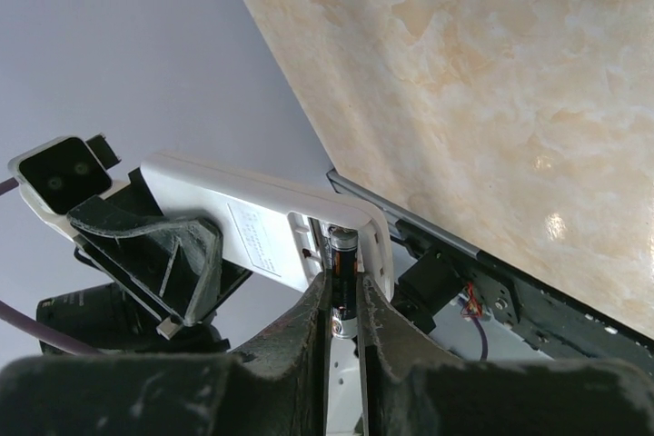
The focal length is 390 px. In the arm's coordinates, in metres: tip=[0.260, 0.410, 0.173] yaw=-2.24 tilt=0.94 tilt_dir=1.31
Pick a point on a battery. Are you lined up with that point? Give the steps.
Battery: pixel (341, 255)
Going straight down, the gripper lands at: (604, 75)
Offset right in the image ≈ -0.003 m
Offset up in the image ≈ 0.014 m (measured parallel to the ground, though from here the point appears below the landing spot)
Image right, in the arm's axes = (cos(yaw), sin(yaw)) = (cos(-2.24), sin(-2.24)) = (-0.620, -0.784)
Image up, in the arm's axes = (-sin(yaw), cos(yaw)) = (0.784, -0.620)
Move = offset right × image right + offset up × image up = -0.003 × (-0.620, -0.784) + 0.014 × (0.784, -0.620) = (0.013, -0.006) m
Target = tip + move = (0.260, 0.410) + (0.013, -0.006) = (0.273, 0.404) m
Length of the move = √(0.013² + (-0.006)²) = 0.014 m
Lined up (within 0.02 m)? 0.014 < 0.02, so yes
